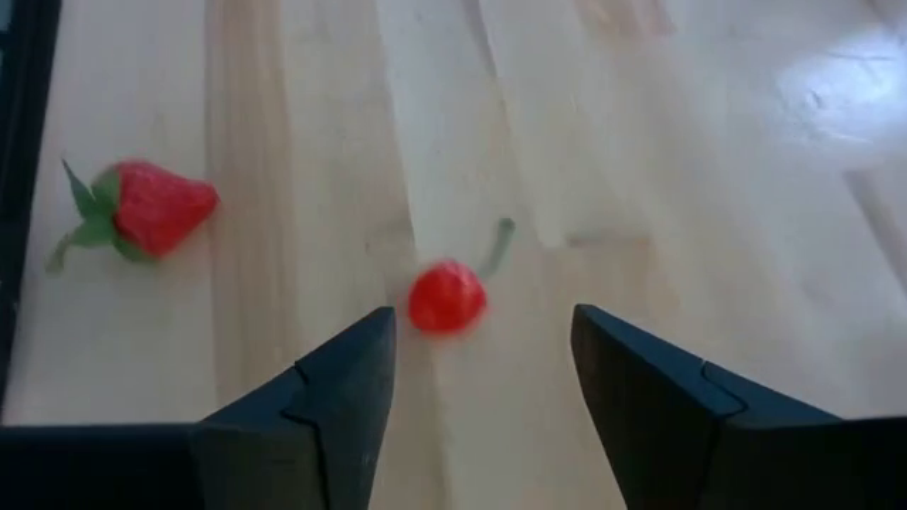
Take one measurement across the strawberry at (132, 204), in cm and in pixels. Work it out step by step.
Physical size ≈ 3.5 cm
Opposite edges: (132, 160), (132, 259)
Size in the image = 259 - 160 = 99 px
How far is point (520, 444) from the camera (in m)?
0.148
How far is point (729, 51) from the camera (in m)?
0.205
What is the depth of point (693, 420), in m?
0.063
